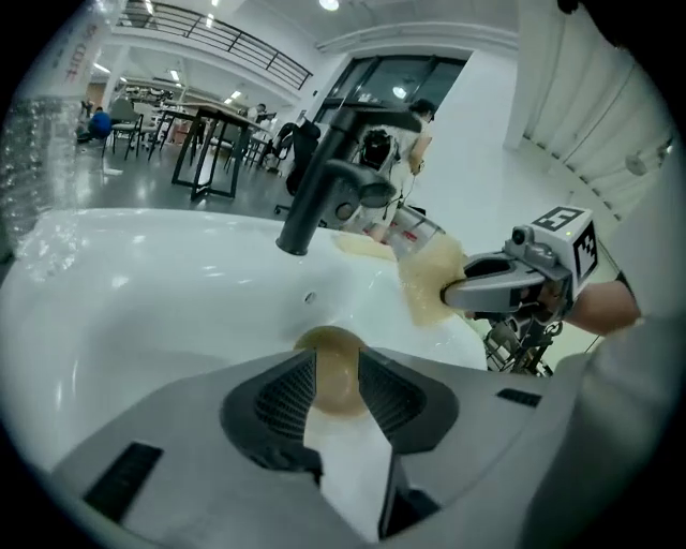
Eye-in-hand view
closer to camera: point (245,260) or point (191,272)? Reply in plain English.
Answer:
Between point (245,260) and point (191,272), the lens is nearest to point (191,272).
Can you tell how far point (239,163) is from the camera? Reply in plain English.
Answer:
The z-distance from the camera to point (239,163) is 121cm.
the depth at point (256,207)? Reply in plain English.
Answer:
The distance between the lens and point (256,207) is 156cm.
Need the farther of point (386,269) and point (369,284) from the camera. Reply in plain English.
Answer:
Of point (386,269) and point (369,284), the one sitting further away is point (386,269).
